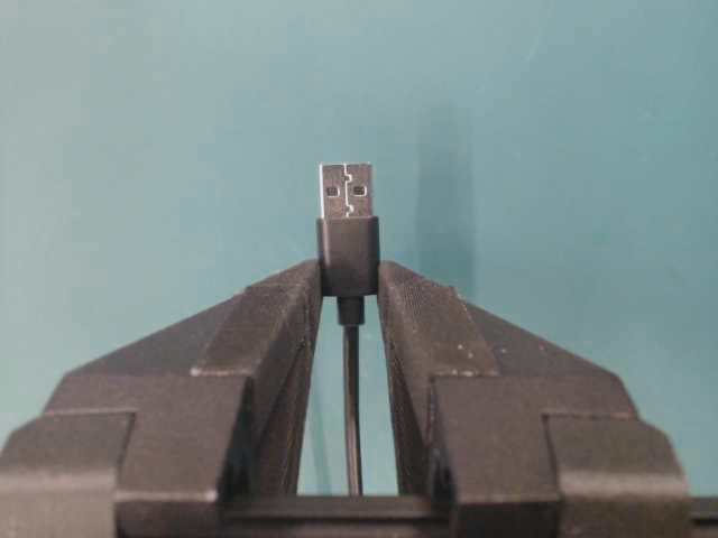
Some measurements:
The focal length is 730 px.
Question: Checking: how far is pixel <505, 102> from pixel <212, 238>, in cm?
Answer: 9.0cm

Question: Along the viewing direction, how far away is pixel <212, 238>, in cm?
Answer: 19.9cm

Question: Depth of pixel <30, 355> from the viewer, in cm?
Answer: 19.6cm

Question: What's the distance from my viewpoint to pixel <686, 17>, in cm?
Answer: 20.8cm

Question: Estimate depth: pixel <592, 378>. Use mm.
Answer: 85mm

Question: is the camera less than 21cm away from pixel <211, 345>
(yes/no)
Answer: yes

